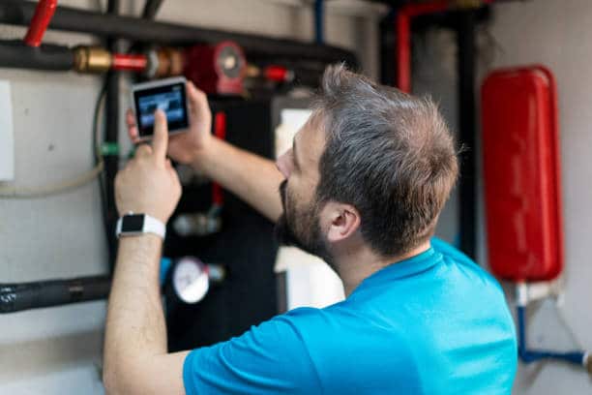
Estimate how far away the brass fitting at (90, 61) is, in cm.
130.3
